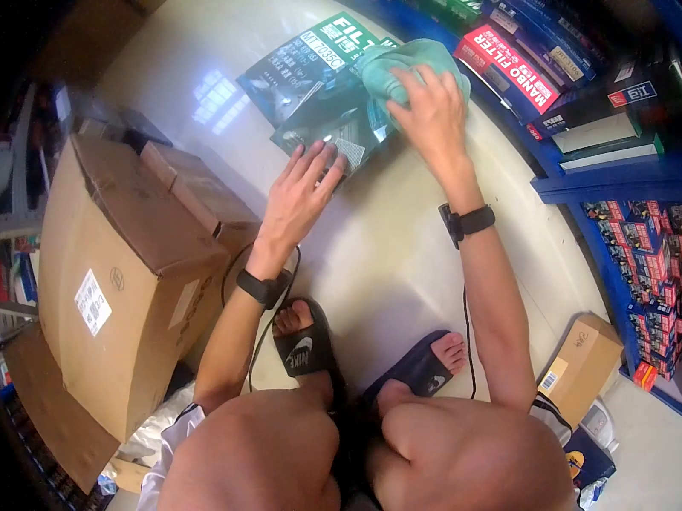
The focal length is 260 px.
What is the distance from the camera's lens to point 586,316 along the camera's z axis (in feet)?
1.52

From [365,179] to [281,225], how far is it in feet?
0.76

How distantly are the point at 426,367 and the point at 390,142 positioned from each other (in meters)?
0.48

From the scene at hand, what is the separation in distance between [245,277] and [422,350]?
39.8cm

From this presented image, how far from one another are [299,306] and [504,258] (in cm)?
38.0

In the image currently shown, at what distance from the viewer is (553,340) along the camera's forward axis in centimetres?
50.9

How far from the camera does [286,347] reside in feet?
1.68

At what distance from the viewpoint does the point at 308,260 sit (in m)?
0.54

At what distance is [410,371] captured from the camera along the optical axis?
518 millimetres

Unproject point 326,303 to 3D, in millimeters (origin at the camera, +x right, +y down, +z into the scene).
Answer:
(-31, 99, 542)

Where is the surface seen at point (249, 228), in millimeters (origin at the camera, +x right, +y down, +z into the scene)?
(-168, -51, 459)

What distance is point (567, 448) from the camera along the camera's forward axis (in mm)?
414

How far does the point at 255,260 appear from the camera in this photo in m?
0.36

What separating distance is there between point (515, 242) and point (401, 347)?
1.171ft

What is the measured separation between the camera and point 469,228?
0.29 meters

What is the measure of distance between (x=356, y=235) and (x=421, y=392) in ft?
1.19

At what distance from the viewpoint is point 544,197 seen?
0.45 metres

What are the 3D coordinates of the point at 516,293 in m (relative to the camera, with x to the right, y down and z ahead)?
(0.217, 0.046, 0.272)
